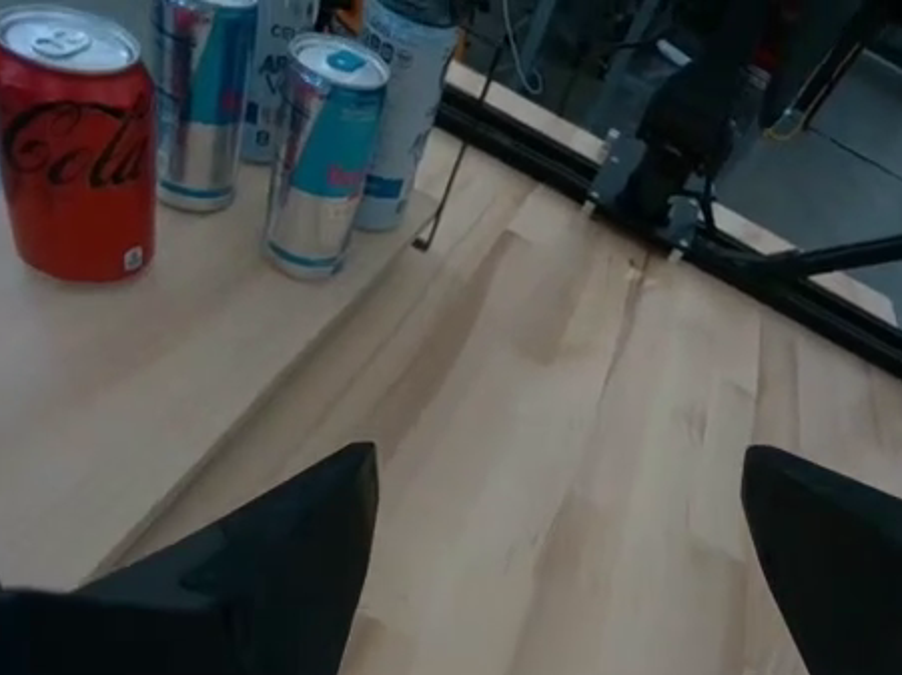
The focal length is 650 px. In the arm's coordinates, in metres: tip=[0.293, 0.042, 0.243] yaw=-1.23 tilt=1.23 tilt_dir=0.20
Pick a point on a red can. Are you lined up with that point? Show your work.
Red can: pixel (63, 71)
Where the gripper would land, going straight down: below the image
Gap right in the image ≈ -0.188 m
Gap up in the image ≈ 0.216 m
Image right, in the arm's axes = (cos(yaw), sin(yaw)) = (cos(-1.23), sin(-1.23)) = (0.334, -0.942)
Image up, in the arm's axes = (-sin(yaw), cos(yaw)) = (0.942, 0.334)
Move = gap right × image right + gap up × image up = -0.188 × (0.334, -0.942) + 0.216 × (0.942, 0.334) = (0.141, 0.249) m
Target = tip + move = (0.293, 0.042) + (0.141, 0.249) = (0.434, 0.291) m
Distance to move = √(0.141² + 0.249²) = 0.286 m
Lined up (within 0.02 m)? 0.286 ≥ 0.02, so no
